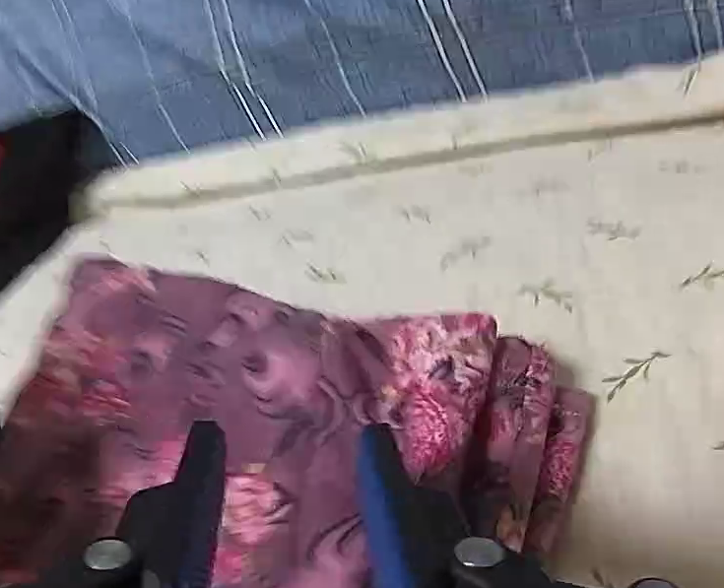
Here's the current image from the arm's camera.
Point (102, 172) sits 47.3 cm from the camera.
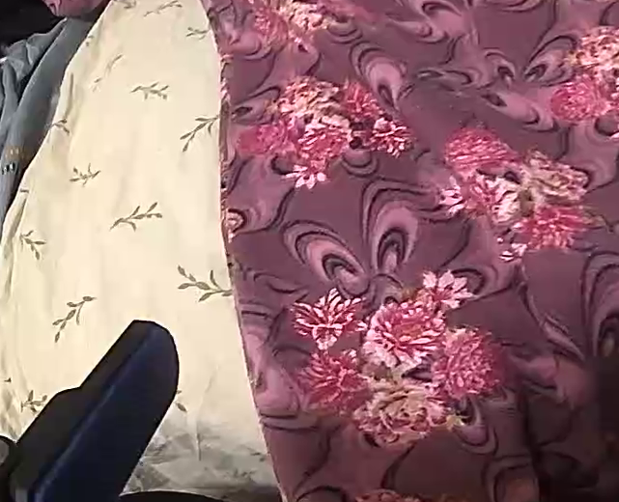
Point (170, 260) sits 23.0 cm from the camera.
